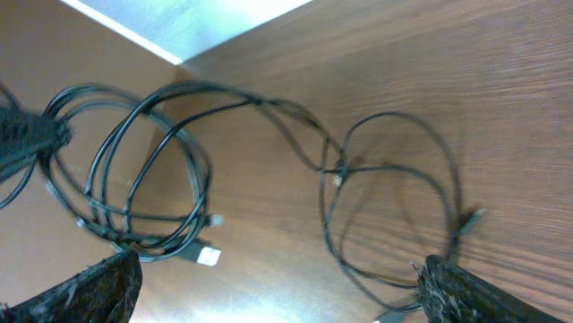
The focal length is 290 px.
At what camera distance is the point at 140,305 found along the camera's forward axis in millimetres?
630

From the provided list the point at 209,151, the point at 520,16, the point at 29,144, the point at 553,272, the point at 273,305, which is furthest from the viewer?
the point at 209,151

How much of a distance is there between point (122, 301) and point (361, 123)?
342 millimetres

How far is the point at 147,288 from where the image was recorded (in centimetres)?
63.1

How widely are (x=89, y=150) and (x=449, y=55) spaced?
86.3cm

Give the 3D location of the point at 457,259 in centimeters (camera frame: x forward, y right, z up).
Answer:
(25.9, 15.6, -8.8)

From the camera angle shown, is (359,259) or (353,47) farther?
(353,47)

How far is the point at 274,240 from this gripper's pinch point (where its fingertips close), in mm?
335

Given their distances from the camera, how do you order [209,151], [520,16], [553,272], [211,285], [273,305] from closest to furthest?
[553,272] → [520,16] → [273,305] → [211,285] → [209,151]

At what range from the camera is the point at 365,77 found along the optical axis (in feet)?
1.312

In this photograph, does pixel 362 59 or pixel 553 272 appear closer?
pixel 553 272

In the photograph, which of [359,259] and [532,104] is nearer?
[532,104]

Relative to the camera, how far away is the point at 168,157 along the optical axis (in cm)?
78.0

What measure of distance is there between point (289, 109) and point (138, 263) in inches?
16.48

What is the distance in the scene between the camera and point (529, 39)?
276 mm

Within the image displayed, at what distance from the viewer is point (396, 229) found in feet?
1.000

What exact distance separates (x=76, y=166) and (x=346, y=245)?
770 mm

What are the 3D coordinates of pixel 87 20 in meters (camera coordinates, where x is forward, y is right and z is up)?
(0.776, -0.531, 0.380)

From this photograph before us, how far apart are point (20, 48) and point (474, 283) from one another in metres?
0.967

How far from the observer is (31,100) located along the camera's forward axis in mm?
705

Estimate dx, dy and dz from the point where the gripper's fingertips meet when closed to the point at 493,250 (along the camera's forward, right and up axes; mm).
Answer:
(149, 177, -41)

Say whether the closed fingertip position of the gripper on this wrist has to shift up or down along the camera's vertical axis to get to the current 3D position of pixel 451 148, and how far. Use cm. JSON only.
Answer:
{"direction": "up", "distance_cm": 4.8}

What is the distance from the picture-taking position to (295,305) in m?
0.359

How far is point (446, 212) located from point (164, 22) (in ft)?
2.563

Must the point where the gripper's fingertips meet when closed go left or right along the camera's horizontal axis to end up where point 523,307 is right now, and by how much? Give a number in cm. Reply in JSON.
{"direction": "right", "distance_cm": 5.1}

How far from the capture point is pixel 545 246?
0.730ft

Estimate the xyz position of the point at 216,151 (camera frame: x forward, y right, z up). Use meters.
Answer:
(0.617, -0.144, 0.021)
